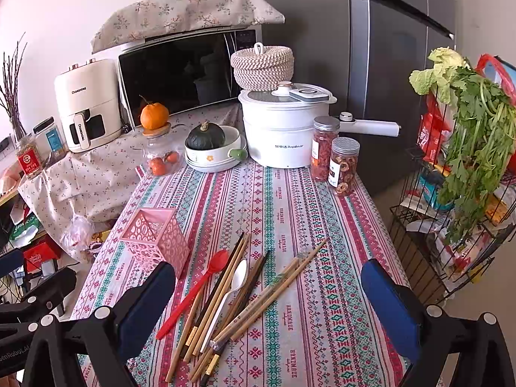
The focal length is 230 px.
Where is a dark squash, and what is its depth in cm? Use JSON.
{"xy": [207, 135], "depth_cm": 55.2}
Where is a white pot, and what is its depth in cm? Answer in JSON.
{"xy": [277, 123], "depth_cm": 48.9}
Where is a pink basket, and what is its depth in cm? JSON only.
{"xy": [148, 233], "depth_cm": 36.9}
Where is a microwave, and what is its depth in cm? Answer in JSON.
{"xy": [182, 71], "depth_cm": 59.3}
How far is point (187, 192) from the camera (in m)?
0.534
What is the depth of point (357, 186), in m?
0.520
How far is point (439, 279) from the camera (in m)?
0.400
